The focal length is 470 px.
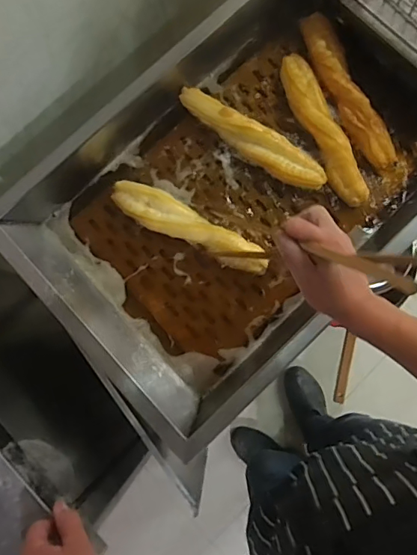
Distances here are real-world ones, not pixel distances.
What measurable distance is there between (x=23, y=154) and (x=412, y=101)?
0.721m

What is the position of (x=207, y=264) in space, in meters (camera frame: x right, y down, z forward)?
(-0.002, -0.023, 0.788)

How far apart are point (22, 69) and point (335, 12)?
1.749 ft

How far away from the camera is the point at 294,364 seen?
1.384 meters

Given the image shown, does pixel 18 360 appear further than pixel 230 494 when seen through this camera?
No

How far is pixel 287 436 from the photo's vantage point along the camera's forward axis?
1.380 metres

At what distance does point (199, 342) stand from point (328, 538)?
39.4 cm

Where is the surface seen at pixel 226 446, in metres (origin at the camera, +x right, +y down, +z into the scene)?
(0.060, 0.536, 1.550)

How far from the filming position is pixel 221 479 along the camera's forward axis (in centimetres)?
151.9

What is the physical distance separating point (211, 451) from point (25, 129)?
111.0cm

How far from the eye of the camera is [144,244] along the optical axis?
2.662 feet

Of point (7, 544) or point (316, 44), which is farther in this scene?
point (316, 44)

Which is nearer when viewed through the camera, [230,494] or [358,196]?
[358,196]

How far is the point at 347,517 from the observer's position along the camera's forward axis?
455mm

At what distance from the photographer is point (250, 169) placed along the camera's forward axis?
0.787 meters

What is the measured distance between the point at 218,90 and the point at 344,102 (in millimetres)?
216

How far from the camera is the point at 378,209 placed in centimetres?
76.2

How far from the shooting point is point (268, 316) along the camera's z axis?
0.760 meters

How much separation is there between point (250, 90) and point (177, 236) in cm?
29.5

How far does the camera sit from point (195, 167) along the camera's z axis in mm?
795

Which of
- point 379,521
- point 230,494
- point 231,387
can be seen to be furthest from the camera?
point 230,494

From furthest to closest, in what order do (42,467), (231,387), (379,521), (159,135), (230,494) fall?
(230,494) > (159,135) > (231,387) > (42,467) > (379,521)

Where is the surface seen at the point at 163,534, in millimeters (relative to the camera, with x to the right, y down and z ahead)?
(-128, 745, 1448)
